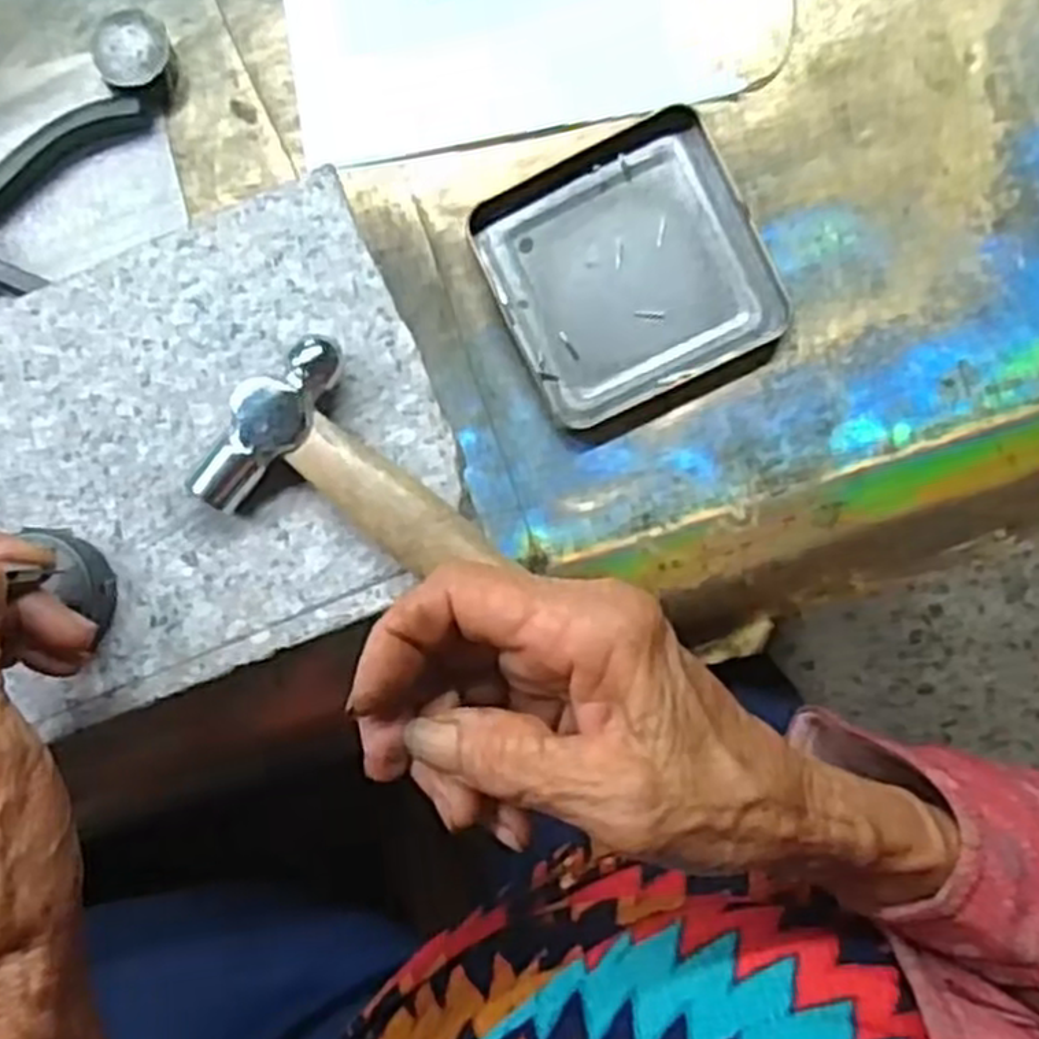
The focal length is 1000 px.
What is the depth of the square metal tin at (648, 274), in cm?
38.2
